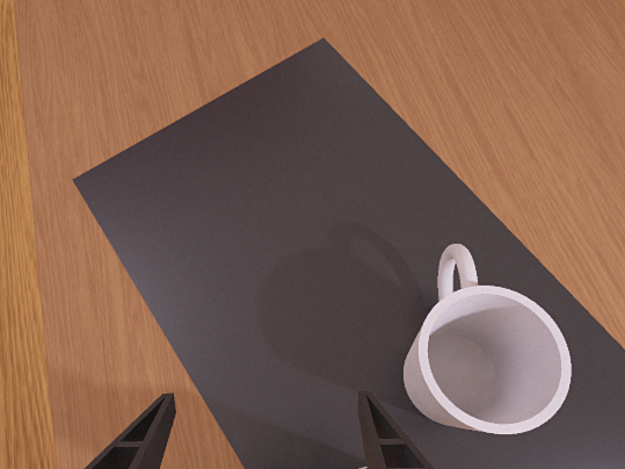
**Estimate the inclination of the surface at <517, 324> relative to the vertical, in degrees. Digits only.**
5

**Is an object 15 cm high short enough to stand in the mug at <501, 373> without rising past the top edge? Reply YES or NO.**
NO

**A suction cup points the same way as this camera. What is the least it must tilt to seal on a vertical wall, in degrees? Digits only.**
64

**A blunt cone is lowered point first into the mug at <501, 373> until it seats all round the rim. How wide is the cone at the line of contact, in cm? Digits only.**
7

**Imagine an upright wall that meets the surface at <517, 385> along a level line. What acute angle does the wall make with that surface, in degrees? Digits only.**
5

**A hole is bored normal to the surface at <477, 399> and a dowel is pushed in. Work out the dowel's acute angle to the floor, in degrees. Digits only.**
90

